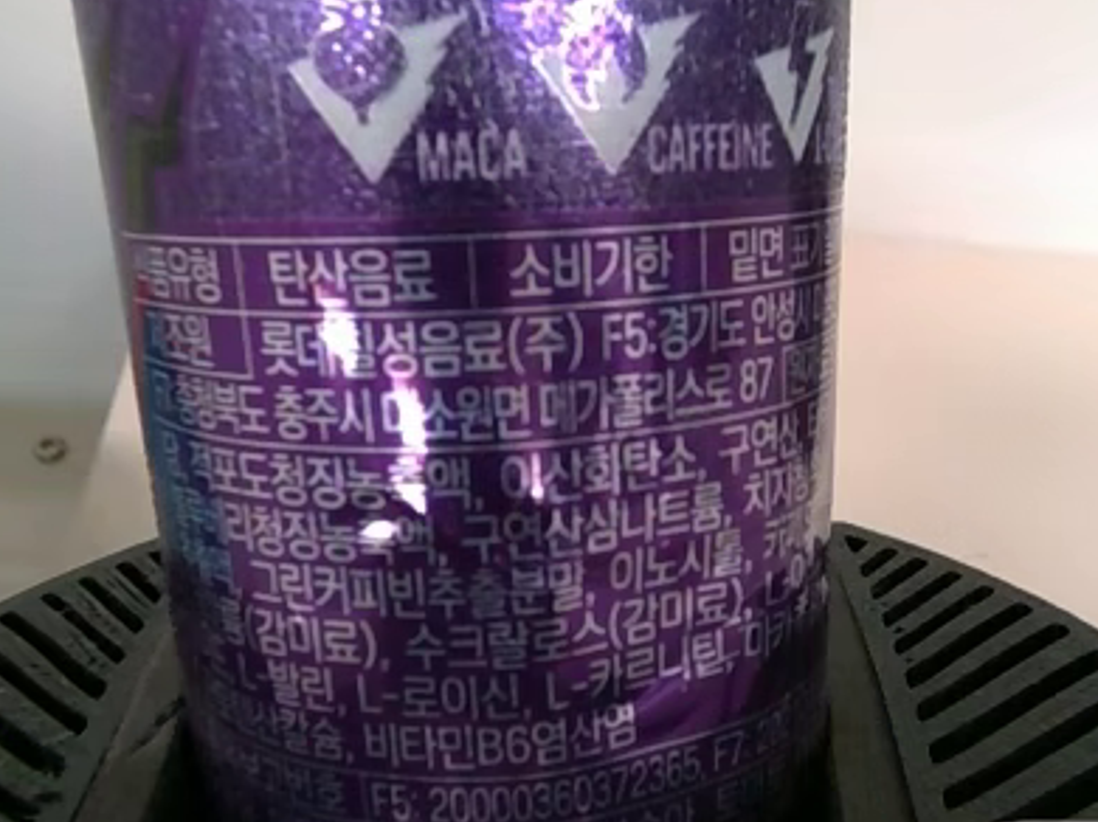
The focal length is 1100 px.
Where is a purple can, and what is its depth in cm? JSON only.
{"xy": [471, 83], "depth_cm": 6.5}
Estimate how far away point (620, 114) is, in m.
0.068
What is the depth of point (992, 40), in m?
0.334
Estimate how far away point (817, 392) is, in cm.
8.5
